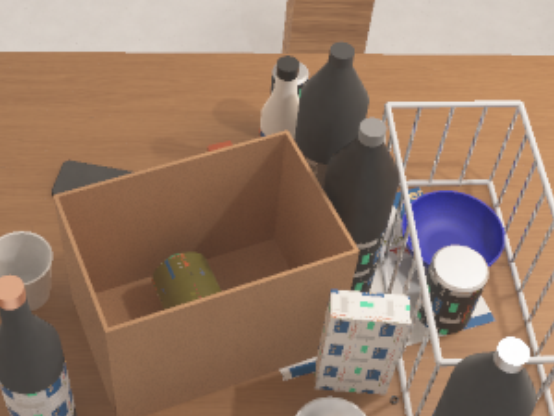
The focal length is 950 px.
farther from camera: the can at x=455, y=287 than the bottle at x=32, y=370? Yes.
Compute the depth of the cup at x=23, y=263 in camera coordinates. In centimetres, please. 126.9
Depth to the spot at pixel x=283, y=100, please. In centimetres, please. 127.9
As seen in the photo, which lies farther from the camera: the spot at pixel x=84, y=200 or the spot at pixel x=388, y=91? spot at pixel x=388, y=91
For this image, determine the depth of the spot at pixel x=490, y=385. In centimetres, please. 92.2
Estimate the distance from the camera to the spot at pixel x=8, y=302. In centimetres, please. 91.2
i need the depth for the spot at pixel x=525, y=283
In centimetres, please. 130.2
